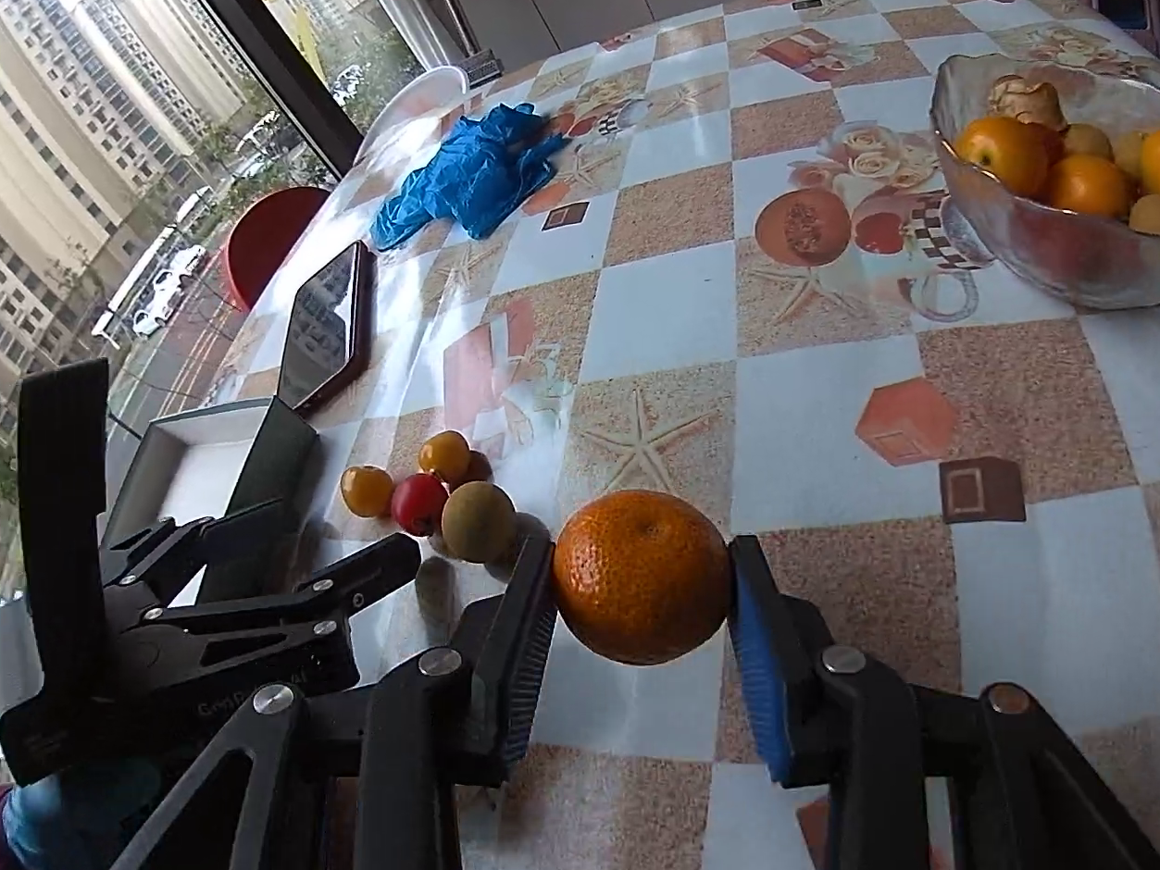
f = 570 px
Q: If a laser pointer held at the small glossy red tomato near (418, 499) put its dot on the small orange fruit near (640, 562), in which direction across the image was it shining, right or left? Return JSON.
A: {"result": "right"}
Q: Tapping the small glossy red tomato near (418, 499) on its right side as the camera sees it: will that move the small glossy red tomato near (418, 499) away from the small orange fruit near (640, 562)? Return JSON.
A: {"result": "yes"}
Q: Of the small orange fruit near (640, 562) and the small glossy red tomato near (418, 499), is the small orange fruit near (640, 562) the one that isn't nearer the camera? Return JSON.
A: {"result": "no"}
